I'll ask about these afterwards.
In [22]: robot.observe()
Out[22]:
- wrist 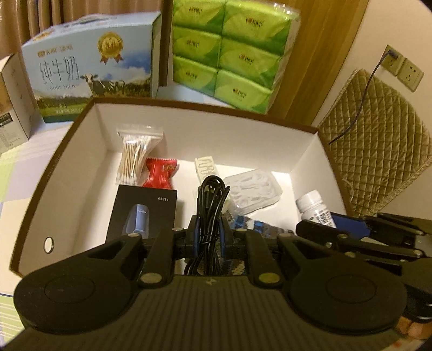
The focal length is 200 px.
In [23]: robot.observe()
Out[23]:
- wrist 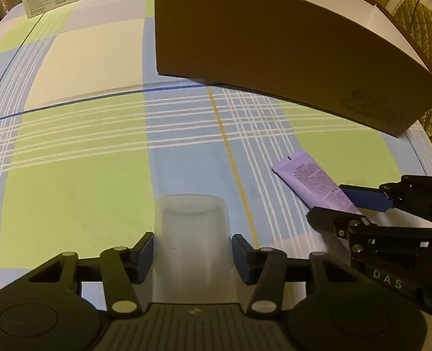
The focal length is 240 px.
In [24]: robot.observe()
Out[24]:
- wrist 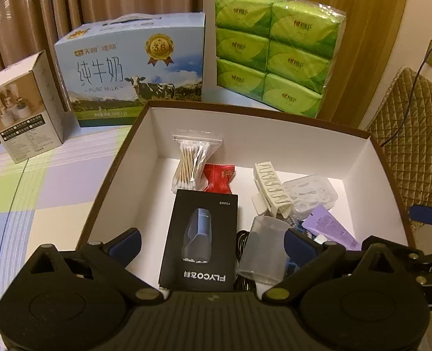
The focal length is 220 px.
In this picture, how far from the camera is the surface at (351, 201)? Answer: 33.0 cm.
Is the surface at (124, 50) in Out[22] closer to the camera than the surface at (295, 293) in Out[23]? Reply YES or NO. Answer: NO.
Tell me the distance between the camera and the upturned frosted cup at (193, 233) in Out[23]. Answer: 14.3 cm.
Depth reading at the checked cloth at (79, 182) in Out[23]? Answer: 17.6 cm.
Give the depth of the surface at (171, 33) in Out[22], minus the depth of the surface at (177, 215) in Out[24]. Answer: 13.0 cm.
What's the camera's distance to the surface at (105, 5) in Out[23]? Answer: 31.8 cm.
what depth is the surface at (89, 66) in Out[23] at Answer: 24.0 cm.
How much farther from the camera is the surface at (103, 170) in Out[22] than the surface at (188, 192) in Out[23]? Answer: 11.2 cm.
